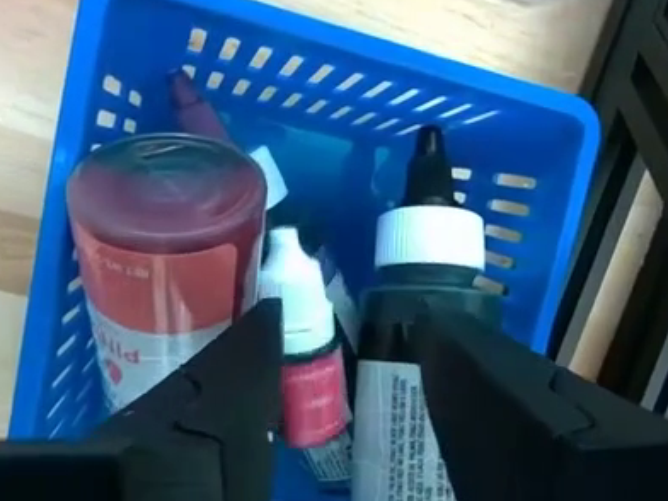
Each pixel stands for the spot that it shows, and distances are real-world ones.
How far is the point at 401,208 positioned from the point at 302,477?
0.091 metres

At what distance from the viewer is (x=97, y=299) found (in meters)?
0.095

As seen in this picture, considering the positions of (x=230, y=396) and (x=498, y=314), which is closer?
(x=230, y=396)

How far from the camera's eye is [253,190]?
99mm

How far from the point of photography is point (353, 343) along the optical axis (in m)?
0.137

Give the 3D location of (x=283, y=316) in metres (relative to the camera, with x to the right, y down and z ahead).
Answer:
(-0.010, 0.013, 0.112)

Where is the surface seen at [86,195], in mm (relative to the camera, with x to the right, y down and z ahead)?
(-42, -9, 91)

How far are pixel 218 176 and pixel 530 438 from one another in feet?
0.212

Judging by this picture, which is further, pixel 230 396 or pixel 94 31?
pixel 94 31

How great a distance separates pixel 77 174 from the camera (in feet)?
0.303

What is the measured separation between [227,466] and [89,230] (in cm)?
4.8

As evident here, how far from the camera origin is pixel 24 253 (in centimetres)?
14.9

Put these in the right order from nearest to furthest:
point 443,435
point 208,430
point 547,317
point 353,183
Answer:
point 208,430, point 443,435, point 547,317, point 353,183

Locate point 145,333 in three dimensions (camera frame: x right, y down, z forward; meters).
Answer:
(-0.033, 0.014, 0.095)

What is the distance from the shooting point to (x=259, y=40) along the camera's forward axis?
0.109 m

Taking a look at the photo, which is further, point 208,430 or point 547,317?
point 547,317

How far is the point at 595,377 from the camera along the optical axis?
21.4 centimetres

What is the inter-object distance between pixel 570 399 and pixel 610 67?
0.486 feet

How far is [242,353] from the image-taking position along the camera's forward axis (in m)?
0.080

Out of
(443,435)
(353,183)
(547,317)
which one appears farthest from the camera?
(353,183)

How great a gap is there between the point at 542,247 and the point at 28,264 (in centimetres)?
13.5

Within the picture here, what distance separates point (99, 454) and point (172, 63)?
0.356 feet

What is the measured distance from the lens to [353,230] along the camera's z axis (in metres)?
0.172
